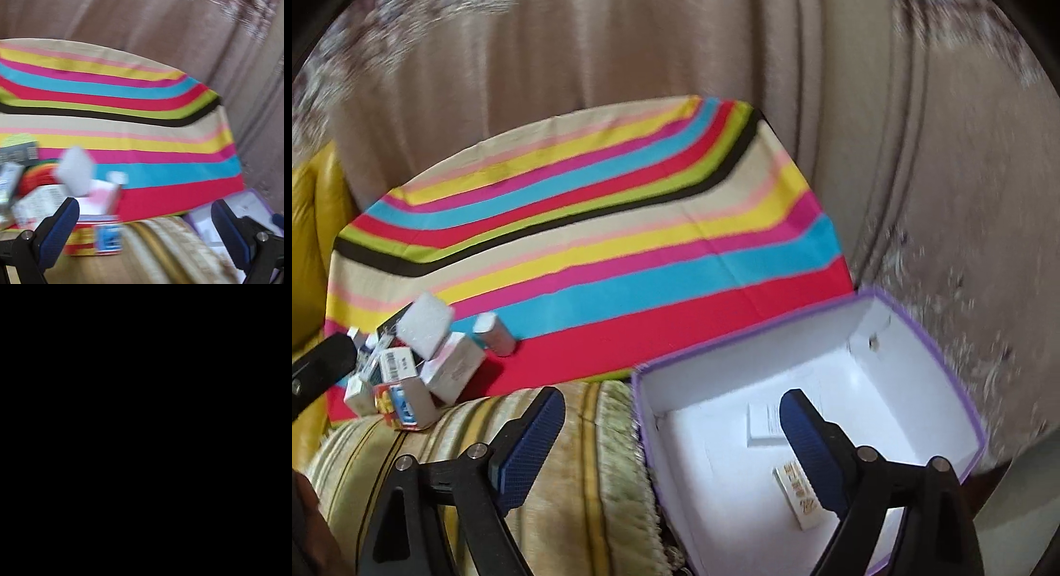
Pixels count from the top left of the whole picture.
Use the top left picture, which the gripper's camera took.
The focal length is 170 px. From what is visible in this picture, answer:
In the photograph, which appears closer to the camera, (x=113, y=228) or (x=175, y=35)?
(x=113, y=228)

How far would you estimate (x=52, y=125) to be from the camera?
1.207 ft

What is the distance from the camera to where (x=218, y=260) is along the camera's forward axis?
17.0 centimetres

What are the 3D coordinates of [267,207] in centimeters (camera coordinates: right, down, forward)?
(37.6, 19.3, 39.3)

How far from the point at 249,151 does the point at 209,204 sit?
2.836 feet

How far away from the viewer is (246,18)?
0.521m

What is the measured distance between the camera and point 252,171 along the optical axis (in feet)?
3.206

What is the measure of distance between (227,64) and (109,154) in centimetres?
66.7

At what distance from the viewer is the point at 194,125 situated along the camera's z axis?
59.1 cm

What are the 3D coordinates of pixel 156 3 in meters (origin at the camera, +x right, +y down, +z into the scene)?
(0.050, -0.532, 0.505)

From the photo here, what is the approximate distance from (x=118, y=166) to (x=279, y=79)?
1089 millimetres

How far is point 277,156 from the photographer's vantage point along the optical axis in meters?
0.841

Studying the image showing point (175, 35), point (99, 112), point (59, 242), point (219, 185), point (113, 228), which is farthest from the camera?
point (175, 35)

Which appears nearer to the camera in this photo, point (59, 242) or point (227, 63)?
point (59, 242)

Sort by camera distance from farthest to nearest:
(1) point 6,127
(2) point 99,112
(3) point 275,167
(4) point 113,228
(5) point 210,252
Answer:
1. (3) point 275,167
2. (2) point 99,112
3. (1) point 6,127
4. (5) point 210,252
5. (4) point 113,228

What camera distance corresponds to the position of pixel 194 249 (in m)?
0.183

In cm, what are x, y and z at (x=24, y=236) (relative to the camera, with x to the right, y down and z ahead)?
(-5.8, 4.5, 6.1)

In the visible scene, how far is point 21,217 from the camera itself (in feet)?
0.503

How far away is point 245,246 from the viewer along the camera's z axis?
0.058 meters

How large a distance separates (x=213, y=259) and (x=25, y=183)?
0.264 meters

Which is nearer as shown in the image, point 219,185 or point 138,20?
point 219,185

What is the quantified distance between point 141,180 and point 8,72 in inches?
20.91

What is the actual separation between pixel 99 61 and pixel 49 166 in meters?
0.521
